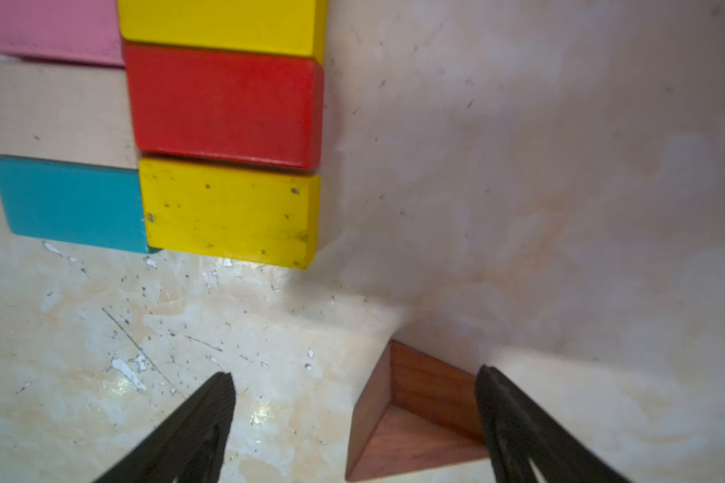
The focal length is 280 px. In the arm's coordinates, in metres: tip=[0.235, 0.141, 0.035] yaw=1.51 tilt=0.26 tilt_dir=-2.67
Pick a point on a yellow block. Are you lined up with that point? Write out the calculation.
Yellow block: pixel (228, 211)
Where the gripper would land: (364, 332)
Gap right in the image: about -0.047 m
Gap up in the image: about 0.053 m
Image right, in the arm's axes = (cos(yaw), sin(yaw)) = (cos(1.51), sin(1.51)) = (0.061, 0.998)
Image up, in the arm's axes = (-sin(yaw), cos(yaw)) = (-0.998, 0.061)
Move = gap right * image right + gap up * image up = -0.047 * (0.061, 0.998) + 0.053 * (-0.998, 0.061) = (-0.056, -0.044) m
Target = tip + move = (0.235, 0.141) + (-0.056, -0.044) = (0.179, 0.097) m
Distance to move = sqrt((-0.056)^2 + (-0.044)^2) = 0.071 m
Lined up (within 0.02 m)? 0.071 >= 0.02, so no
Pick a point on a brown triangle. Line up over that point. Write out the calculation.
Brown triangle: pixel (413, 417)
Where the gripper would land: (364, 332)
Gap right in the image: about 0.020 m
Gap up in the image: about -0.010 m
Image right, in the arm's axes = (cos(yaw), sin(yaw)) = (cos(1.51), sin(1.51)) = (0.061, 0.998)
Image up, in the arm's axes = (-sin(yaw), cos(yaw)) = (-0.998, 0.061)
Move = gap right * image right + gap up * image up = 0.020 * (0.061, 0.998) + (-0.010) * (-0.998, 0.061) = (0.011, 0.019) m
Target = tip + move = (0.235, 0.141) + (0.011, 0.019) = (0.246, 0.160) m
Distance to move = sqrt(0.011^2 + 0.019^2) = 0.022 m
Already lined up (within 0.02 m)? 0.022 >= 0.02, so no
